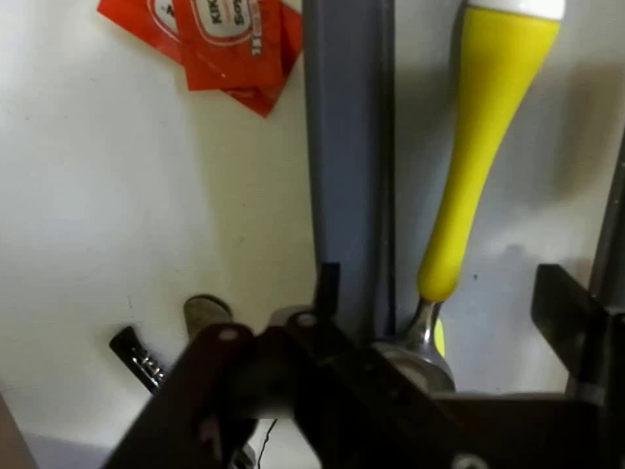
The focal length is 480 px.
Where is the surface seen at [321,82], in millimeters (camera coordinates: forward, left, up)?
(144, -3, 46)

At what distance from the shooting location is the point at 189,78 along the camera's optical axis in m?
0.21

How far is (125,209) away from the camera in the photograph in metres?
0.26

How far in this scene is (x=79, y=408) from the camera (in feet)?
1.16

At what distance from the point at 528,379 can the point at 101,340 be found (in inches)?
10.09

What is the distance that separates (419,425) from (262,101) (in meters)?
0.17

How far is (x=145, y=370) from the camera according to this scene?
29.7 centimetres

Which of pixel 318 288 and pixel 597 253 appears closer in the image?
pixel 318 288

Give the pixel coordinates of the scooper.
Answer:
[482,143]

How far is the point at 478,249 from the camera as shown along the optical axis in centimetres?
21.6

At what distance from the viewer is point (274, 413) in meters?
0.12

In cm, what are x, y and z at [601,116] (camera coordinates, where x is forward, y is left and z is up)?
(17.5, -11.0, 4.5)

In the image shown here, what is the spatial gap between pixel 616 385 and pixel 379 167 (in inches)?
4.69

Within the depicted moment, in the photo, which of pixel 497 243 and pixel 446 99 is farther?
pixel 497 243

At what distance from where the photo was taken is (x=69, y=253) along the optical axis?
283 millimetres

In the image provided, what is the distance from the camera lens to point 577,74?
17.0 centimetres

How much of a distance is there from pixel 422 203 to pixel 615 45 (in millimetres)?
93

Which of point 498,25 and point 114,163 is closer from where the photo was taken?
point 498,25

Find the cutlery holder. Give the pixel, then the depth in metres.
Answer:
(348,163), 0.166 metres
